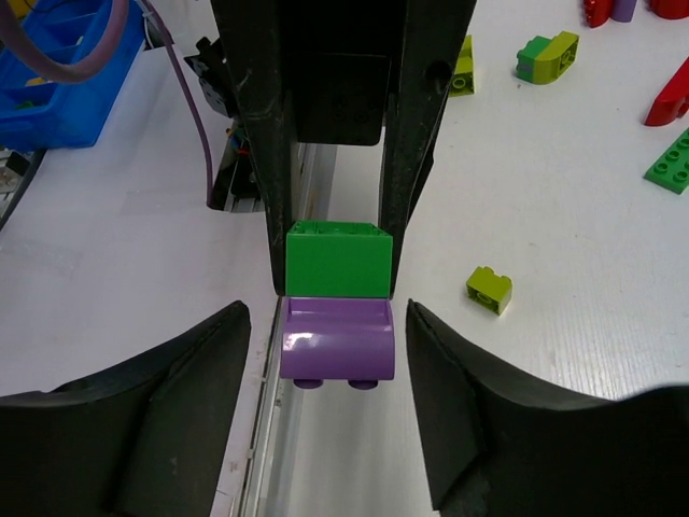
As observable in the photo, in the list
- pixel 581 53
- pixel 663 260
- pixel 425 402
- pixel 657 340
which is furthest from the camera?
pixel 581 53

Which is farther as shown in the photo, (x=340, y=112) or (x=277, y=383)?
(x=277, y=383)

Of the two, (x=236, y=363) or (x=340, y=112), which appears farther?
(x=340, y=112)

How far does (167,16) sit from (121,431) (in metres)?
0.43

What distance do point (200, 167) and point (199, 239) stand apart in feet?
0.39

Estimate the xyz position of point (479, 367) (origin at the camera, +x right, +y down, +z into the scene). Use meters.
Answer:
(0.029, 0.022, 0.089)

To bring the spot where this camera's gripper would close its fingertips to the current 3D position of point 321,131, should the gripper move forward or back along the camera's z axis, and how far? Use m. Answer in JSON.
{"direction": "forward", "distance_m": 0.042}

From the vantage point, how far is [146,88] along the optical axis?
0.70 meters

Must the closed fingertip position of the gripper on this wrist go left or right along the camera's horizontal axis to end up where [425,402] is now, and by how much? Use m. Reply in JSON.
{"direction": "right", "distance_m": 0.029}

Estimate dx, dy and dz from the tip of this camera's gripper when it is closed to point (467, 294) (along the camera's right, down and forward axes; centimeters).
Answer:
(11.6, 1.0, 22.6)

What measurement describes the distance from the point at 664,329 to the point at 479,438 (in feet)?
1.07

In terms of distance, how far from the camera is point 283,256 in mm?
152

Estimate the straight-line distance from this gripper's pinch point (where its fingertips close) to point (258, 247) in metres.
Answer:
0.33

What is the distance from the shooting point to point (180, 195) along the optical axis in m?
0.55

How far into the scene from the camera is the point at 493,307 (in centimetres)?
35.6

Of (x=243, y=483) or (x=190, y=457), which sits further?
(x=243, y=483)

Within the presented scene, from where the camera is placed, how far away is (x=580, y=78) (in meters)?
0.44

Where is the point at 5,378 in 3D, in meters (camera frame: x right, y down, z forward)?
(-0.406, 0.136, 0.499)

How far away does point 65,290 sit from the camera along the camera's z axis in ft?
1.77

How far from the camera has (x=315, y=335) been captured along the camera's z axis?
11.7 cm

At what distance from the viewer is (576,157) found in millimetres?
403

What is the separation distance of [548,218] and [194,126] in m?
0.49

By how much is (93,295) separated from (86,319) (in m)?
0.03

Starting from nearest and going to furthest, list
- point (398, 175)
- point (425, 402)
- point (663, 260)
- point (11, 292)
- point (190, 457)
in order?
point (190, 457)
point (425, 402)
point (398, 175)
point (663, 260)
point (11, 292)

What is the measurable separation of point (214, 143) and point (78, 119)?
0.822 feet

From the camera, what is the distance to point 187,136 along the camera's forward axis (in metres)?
0.60

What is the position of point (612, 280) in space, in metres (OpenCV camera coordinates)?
(0.220, 0.013, 0.344)
